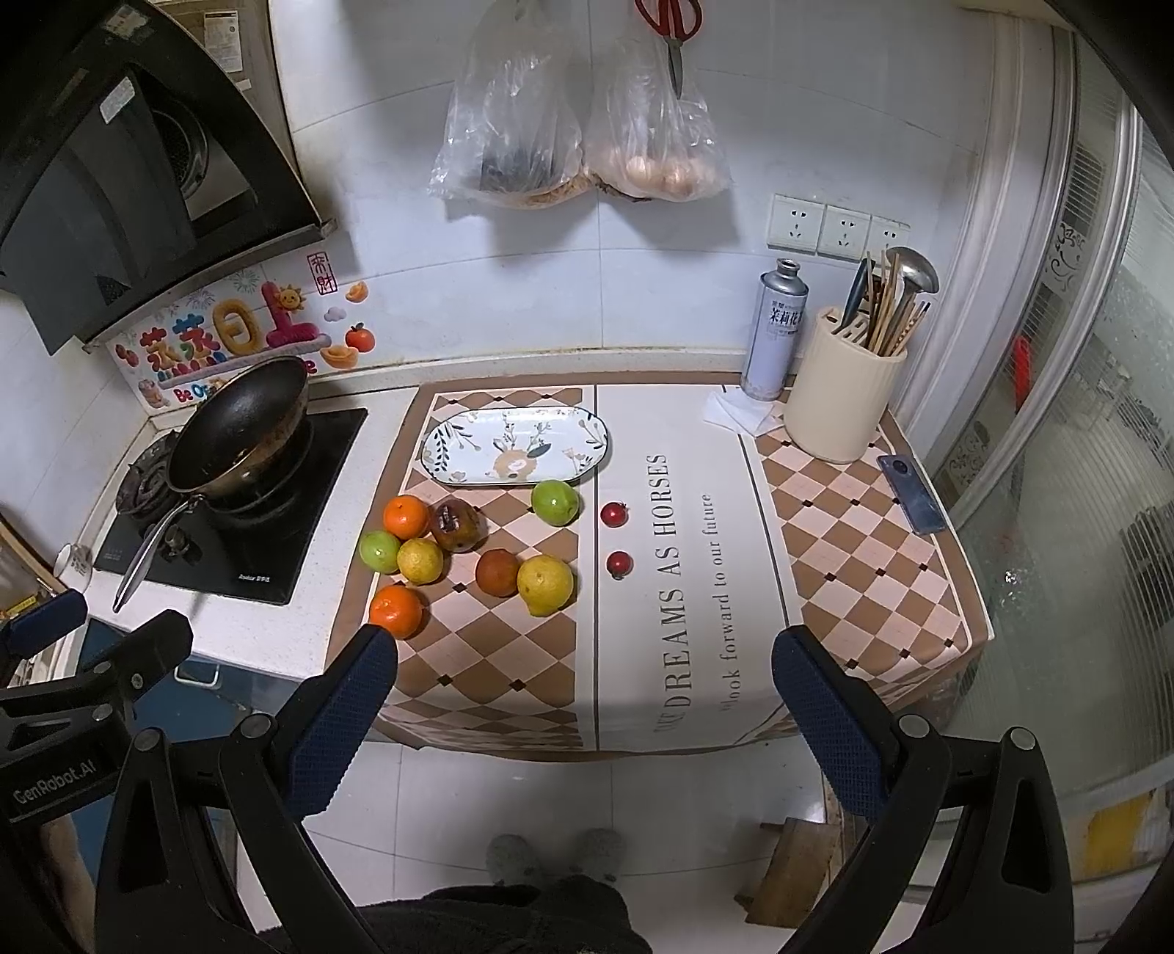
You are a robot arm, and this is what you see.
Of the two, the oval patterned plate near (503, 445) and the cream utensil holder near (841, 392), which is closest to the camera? cream utensil holder
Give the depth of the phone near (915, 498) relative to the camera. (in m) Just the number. 0.570
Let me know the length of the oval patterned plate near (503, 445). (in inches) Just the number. 11.2
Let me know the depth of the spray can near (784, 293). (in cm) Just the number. 57.6
